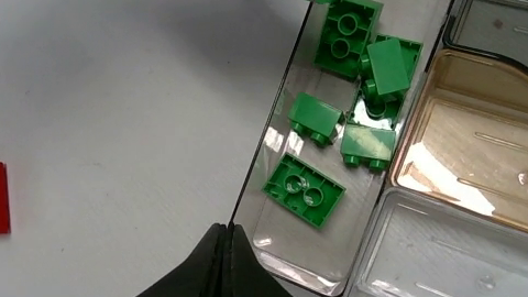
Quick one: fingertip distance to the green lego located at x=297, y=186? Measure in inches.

Something like 6.1 inches.

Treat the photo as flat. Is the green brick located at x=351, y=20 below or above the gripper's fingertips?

The green brick located at x=351, y=20 appears above the gripper's fingertips in the photo.

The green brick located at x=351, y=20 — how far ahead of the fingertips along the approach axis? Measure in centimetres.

Close to 18.9 centimetres.

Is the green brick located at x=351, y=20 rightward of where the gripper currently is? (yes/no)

Yes

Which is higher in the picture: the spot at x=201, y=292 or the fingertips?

In the picture, the fingertips appear higher than the spot at x=201, y=292.

